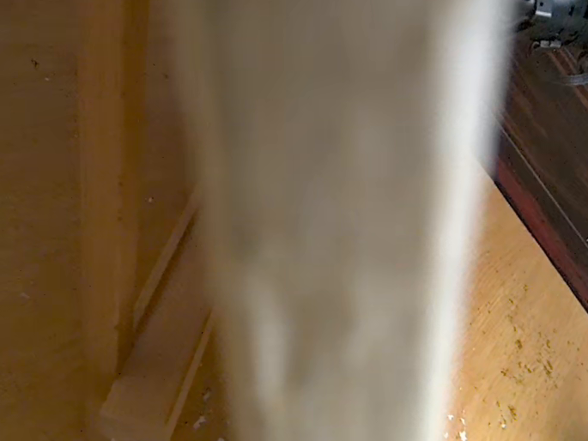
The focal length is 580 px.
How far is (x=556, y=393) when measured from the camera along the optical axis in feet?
1.787

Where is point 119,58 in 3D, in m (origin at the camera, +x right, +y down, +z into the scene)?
(-0.047, -0.040, 0.173)

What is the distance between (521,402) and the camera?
0.496 metres

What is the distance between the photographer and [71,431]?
260 mm

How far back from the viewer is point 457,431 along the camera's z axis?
420 millimetres

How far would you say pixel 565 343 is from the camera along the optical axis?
621 millimetres

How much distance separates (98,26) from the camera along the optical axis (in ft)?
0.555

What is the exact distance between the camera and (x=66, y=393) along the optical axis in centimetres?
26.9

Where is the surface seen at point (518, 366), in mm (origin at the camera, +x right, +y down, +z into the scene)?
(217, 133, 529)

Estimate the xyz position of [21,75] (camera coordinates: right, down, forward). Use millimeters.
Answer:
(-158, -76, 367)

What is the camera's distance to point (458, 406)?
439mm

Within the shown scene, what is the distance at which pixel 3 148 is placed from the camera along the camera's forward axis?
32.9cm
